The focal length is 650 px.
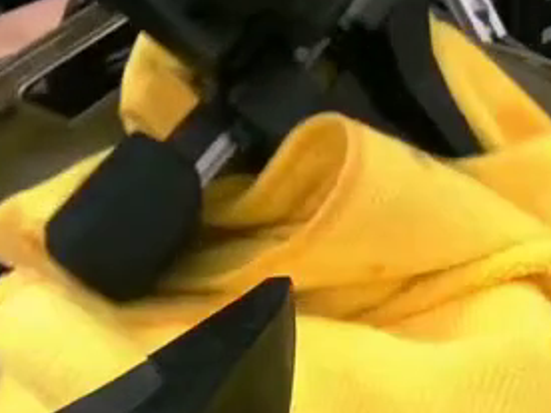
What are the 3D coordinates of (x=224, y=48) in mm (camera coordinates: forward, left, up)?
(157, 11, 37)

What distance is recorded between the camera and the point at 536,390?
137 mm

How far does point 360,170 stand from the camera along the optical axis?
147 mm

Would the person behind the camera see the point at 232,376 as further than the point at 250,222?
No

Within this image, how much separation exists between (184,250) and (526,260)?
0.276 feet

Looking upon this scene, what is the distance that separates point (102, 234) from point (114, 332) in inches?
0.88

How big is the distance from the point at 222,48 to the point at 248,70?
15mm

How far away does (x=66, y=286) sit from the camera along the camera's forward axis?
15.4 cm

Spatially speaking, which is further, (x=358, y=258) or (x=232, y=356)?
(x=358, y=258)

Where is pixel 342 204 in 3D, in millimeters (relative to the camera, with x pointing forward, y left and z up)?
(148, -16, 0)

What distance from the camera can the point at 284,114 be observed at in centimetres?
17.0

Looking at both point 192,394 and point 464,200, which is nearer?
point 192,394

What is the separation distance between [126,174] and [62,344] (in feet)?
0.132

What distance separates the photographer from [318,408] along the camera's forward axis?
13.3 centimetres

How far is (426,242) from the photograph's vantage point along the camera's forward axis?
0.154m

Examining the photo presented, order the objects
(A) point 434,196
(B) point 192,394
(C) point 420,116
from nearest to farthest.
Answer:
(B) point 192,394, (A) point 434,196, (C) point 420,116

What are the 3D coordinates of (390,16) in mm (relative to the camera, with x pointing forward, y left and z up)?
(175, -32, 52)

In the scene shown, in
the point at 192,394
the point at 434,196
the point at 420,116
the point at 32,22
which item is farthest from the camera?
the point at 32,22

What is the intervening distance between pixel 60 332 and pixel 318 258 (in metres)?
0.057

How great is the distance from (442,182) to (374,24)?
50 mm

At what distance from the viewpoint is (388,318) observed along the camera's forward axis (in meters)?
0.158

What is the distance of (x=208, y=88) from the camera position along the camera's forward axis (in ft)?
0.569

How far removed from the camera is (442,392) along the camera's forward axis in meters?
0.136
